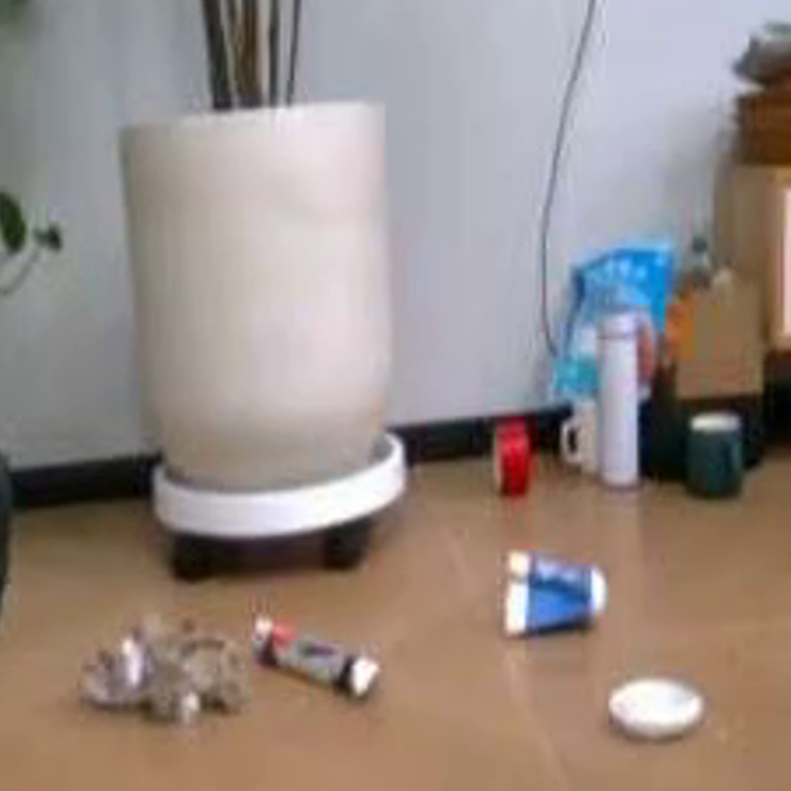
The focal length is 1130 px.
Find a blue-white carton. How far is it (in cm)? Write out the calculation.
Pixel: (551, 593)
Edge pixels: (505, 595), (607, 595)
Apparent size = 607 - 505 = 102 px
Actual size ≈ 12.4 cm
Distance = focal length × actual size / apparent size = 1130 × 12.4 / 102 = 137.4 cm
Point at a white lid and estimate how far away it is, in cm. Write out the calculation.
Pixel: (656, 705)
Edge pixels: (607, 708), (705, 708)
Apparent size = 705 - 607 = 98 px
Actual size ≈ 9.8 cm
Distance = focal length × actual size / apparent size = 1130 × 9.8 / 98 = 113.0 cm
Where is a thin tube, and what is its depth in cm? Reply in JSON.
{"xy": [316, 656], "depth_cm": 133.9}
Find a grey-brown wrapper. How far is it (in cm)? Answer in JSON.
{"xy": [166, 670], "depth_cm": 128.7}
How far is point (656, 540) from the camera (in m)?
1.667
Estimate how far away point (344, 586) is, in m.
1.620
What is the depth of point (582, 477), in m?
1.996
